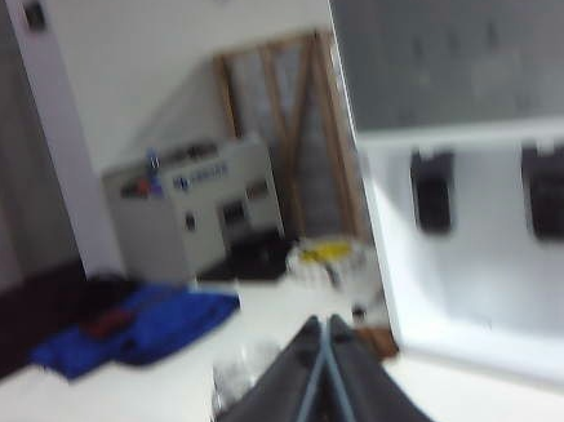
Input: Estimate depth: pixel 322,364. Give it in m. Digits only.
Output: 0.086
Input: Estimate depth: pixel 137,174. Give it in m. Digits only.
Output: 2.356
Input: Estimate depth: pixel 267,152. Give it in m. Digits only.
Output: 2.428
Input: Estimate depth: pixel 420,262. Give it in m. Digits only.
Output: 0.586
